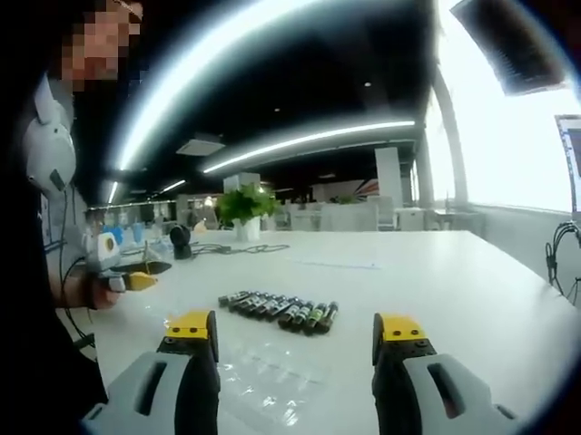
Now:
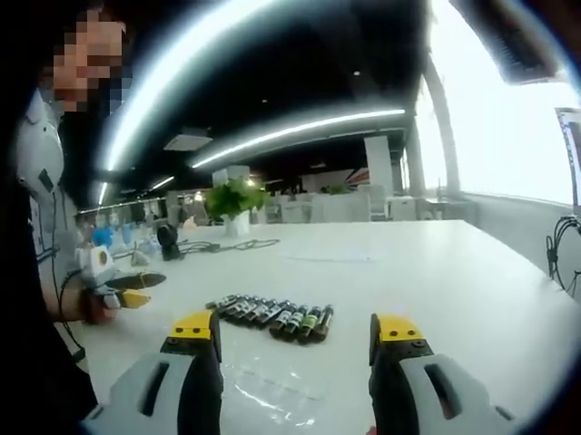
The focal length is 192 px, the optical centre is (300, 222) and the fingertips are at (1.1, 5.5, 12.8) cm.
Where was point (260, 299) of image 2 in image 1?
[270, 295]
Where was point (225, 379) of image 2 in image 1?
[233, 363]
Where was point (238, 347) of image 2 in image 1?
[246, 336]
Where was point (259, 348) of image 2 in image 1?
[267, 337]
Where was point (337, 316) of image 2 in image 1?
[341, 312]
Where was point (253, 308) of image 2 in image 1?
[264, 303]
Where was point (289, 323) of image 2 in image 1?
[297, 316]
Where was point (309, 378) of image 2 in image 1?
[312, 364]
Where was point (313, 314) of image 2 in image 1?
[319, 309]
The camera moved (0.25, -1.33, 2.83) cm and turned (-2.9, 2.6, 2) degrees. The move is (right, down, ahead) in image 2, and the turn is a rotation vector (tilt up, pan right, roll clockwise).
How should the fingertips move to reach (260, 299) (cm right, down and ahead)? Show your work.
Match in image 1: (270, 295)
Lens distortion: too large to triangulate
Estimated depth ≈ 30.6 cm
Right of the camera ≈ -6.9 cm
Down from the camera ≈ 13.2 cm
From the fingertips = (right, down, depth) − fingertips = (-6.9, 13.2, 30.6) − (1.1, 5.5, 12.8) = (-8.0, 7.7, 17.8) cm
Between the fingers? no
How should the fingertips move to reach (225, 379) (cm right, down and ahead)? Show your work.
Match in image 1: (233, 363)
Lens distortion: too large to triangulate
Estimated depth ≈ 14.4 cm
Right of the camera ≈ -8.1 cm
Down from the camera ≈ 17.0 cm
From the fingertips = (right, down, depth) − fingertips = (-8.1, 17.0, 14.4) − (1.1, 5.5, 12.8) = (-9.2, 11.5, 1.6) cm
Between the fingers? no
